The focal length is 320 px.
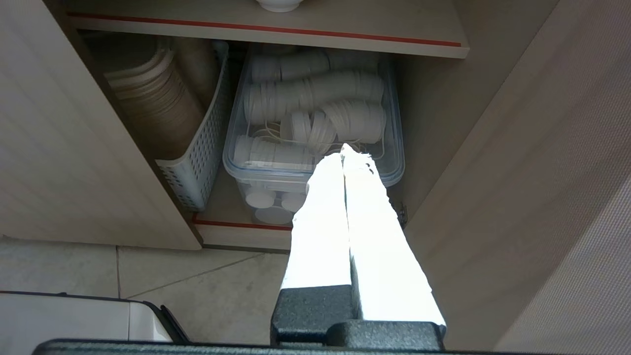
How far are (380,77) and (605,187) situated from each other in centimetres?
53.4

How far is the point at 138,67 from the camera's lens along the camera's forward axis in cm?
46.6

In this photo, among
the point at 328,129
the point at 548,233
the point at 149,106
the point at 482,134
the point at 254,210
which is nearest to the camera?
the point at 548,233

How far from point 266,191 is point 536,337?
17.96 inches

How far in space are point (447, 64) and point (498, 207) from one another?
0.749 ft

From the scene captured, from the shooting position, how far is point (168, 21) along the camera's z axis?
393 mm

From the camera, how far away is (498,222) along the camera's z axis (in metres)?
0.299

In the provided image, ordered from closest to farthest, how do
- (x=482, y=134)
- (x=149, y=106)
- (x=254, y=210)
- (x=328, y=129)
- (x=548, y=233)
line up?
(x=548, y=233)
(x=482, y=134)
(x=149, y=106)
(x=328, y=129)
(x=254, y=210)

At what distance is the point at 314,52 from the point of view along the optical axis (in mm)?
687

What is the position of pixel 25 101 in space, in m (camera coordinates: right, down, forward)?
(-0.312, -0.083, 0.335)

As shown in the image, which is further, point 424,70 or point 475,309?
point 424,70

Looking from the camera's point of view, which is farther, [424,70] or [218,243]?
[218,243]

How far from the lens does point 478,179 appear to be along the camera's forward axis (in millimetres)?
335

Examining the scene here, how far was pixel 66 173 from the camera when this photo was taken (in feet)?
1.484

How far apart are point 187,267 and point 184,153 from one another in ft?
0.993

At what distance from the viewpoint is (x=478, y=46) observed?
353 millimetres

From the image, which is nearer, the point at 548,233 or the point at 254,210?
the point at 548,233

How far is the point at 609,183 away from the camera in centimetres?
18.8

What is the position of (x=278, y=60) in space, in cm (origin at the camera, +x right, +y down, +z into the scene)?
(-8.1, -24.9, 66.6)

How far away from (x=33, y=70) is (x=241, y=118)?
1.040 feet

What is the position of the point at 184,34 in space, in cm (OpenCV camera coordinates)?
(-16.9, -18.5, 40.1)

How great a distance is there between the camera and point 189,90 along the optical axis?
22.75 inches

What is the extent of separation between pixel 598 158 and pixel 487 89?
0.152m
